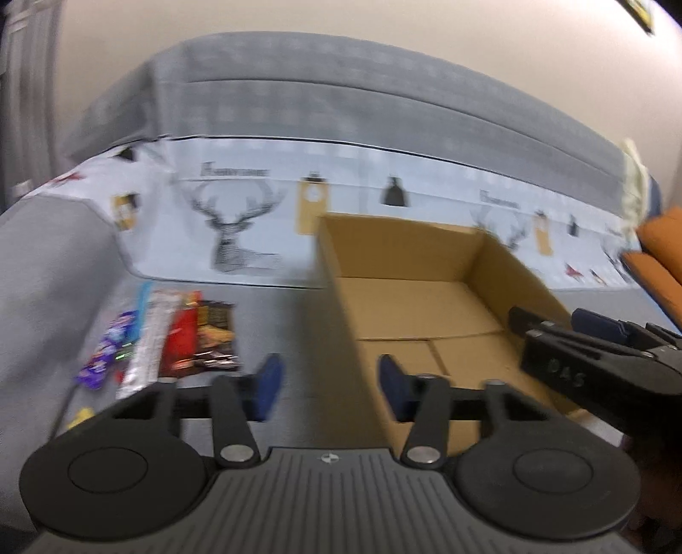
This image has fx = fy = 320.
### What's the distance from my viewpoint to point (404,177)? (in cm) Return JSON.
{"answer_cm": 61.7}

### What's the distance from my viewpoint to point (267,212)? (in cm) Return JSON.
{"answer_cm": 56.6}

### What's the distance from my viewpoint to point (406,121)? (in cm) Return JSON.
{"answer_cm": 58.9}

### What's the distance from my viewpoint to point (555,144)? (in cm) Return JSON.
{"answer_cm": 66.1}

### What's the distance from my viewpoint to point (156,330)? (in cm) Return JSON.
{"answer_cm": 34.6}

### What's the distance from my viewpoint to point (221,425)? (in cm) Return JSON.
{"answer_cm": 6.9}

